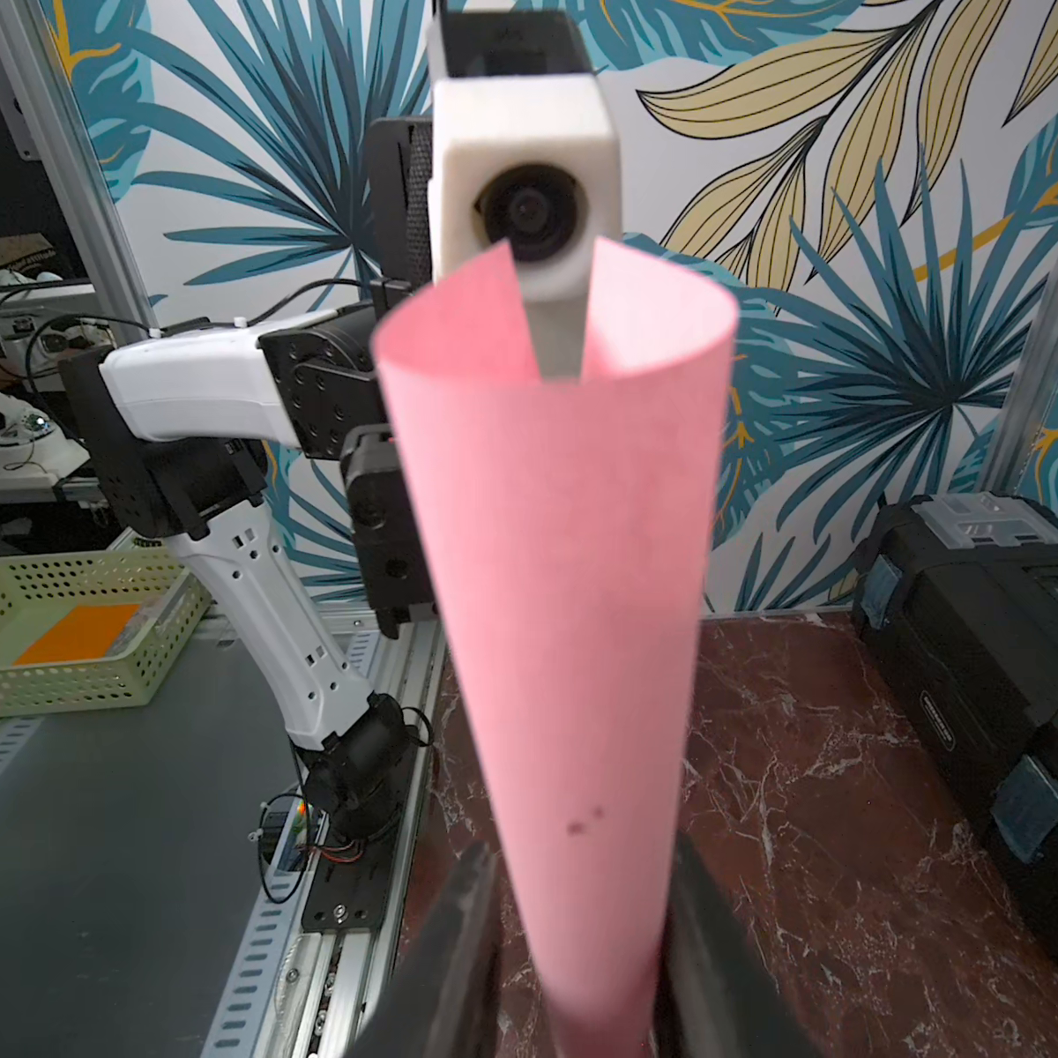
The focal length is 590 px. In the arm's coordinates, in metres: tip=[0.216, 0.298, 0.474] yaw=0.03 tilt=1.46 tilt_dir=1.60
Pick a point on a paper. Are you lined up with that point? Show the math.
Paper: at (563, 479)
Where the gripper would land if lowered straight down: below the picture
Gap right in the picture ≈ -0.002 m
Gap up in the picture ≈ -0.018 m (as if seen from straight overhead; perspective puts the point's pixel above the landing spot)
Picture right, in the arm's axes = (cos(yaw), sin(yaw)) = (cos(0.03), sin(0.03)) = (1.000, 0.030)
Picture up, in the arm's axes = (-sin(yaw), cos(yaw)) = (-0.030, 1.000)
Move = gap right × picture right + gap up × picture up = -0.002 × (1.000, 0.030) + (-0.018) × (-0.030, 1.000) = (-0.001, -0.018) m
Target = tip + move = (0.216, 0.298) + (-0.001, -0.018) = (0.215, 0.280) m
Distance to move = √((-0.001)² + (-0.018)²) = 0.018 m
Lined up (within 0.02 m)? 0.018 < 0.02, so yes
